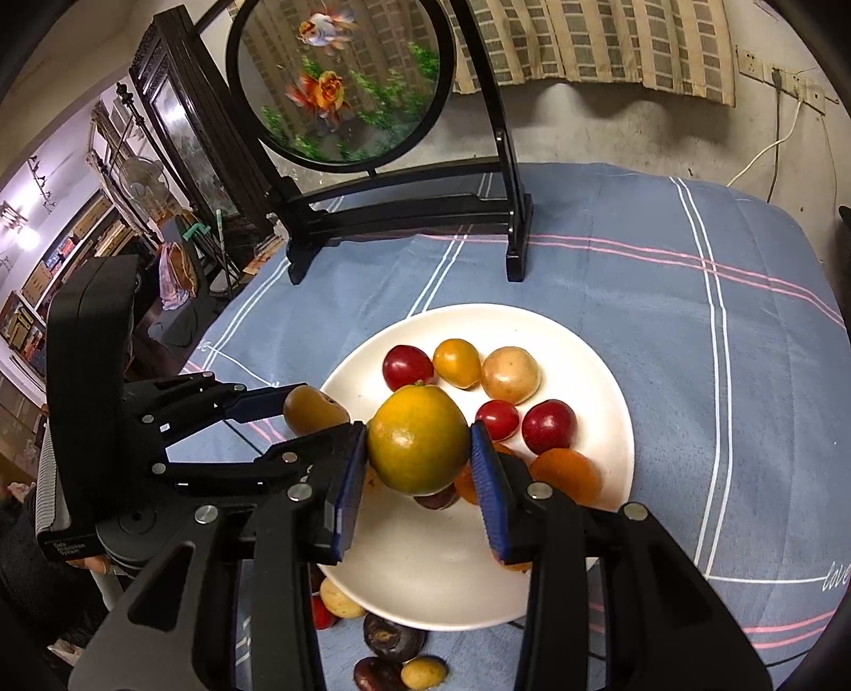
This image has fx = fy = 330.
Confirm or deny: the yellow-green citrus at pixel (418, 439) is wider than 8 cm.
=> no
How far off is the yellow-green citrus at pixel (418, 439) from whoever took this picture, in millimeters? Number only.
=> 105
